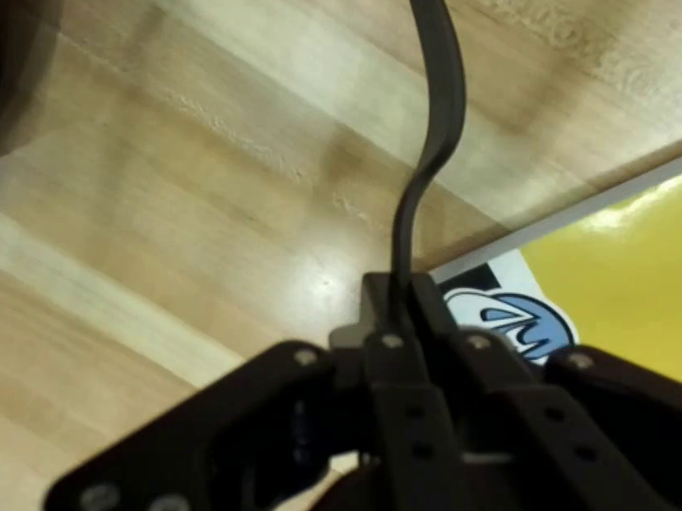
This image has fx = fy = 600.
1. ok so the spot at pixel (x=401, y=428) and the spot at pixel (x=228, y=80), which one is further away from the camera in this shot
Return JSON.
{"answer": "spot at pixel (x=228, y=80)"}
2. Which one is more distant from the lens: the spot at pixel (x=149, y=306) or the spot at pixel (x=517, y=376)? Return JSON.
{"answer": "spot at pixel (x=149, y=306)"}
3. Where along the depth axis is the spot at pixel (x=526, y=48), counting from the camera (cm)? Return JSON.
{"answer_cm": 18.6}
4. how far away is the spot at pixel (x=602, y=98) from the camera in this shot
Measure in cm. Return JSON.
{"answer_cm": 19.0}
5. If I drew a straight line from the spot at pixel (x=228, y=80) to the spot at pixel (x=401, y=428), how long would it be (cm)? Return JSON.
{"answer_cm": 14.4}
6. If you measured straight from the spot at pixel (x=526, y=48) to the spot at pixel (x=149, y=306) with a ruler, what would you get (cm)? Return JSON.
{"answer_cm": 16.9}
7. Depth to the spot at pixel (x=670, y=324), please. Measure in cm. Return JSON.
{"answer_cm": 20.6}
